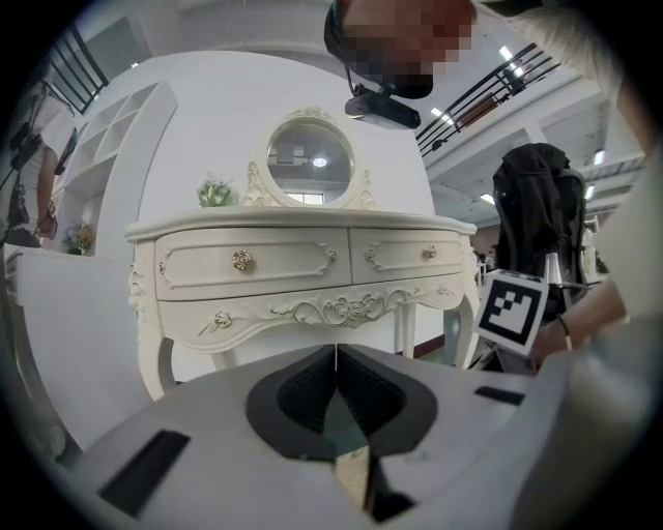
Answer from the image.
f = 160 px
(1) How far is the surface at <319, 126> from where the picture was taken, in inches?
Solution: 29.7 in
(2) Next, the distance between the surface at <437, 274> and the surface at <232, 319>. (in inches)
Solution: 18.3 in
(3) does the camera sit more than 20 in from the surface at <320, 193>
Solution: Yes
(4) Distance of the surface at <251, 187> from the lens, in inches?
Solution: 24.4 in
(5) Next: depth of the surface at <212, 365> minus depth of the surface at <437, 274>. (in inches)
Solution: 8.1 in
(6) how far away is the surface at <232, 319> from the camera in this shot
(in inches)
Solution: 9.2 in
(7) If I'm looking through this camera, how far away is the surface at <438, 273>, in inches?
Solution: 14.2 in
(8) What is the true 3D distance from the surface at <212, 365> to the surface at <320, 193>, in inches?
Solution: 39.7 in
